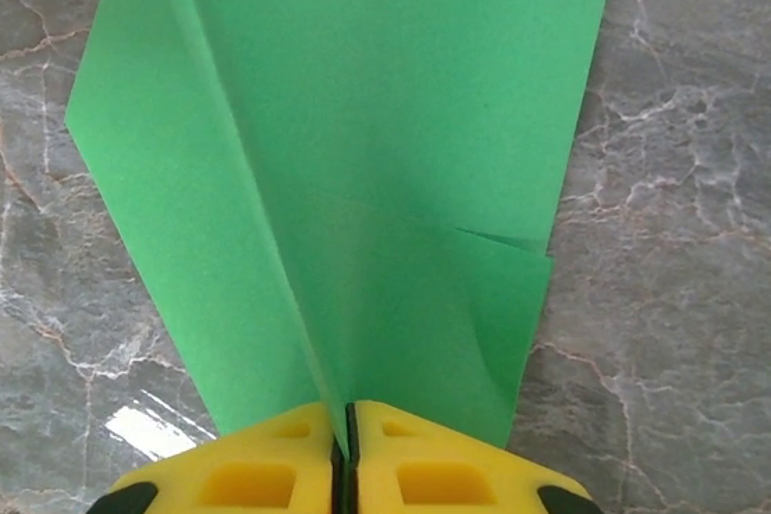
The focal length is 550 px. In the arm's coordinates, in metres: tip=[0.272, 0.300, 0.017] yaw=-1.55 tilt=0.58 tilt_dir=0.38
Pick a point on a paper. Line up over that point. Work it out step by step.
Paper: pixel (329, 92)
Where the gripper would land: (352, 422)
Offset right in the image: about -0.004 m
Offset up in the image: about 0.059 m
Image right, in the arm's axes = (cos(yaw), sin(yaw)) = (cos(-1.55), sin(-1.55)) = (0.021, -1.000)
Image up, in the arm's axes = (-sin(yaw), cos(yaw)) = (1.000, 0.021)
Move = offset right * image right + offset up * image up = -0.004 * (0.021, -1.000) + 0.059 * (1.000, 0.021) = (0.059, 0.005) m
Target = tip + move = (0.272, 0.300) + (0.059, 0.005) = (0.331, 0.305) m
Length of the move = sqrt(0.059^2 + 0.005^2) = 0.059 m
Lined up to begin with (within 0.02 m)? 0.059 >= 0.02, so no
